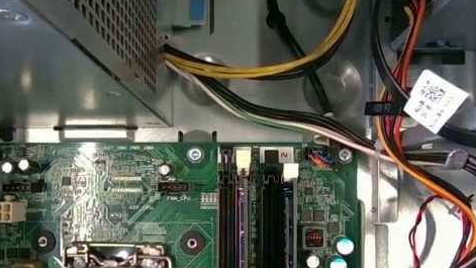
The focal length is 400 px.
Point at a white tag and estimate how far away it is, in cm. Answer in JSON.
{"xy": [436, 99], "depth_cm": 11.4}
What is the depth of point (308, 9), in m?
0.206
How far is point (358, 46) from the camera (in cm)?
20.3
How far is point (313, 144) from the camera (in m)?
0.194
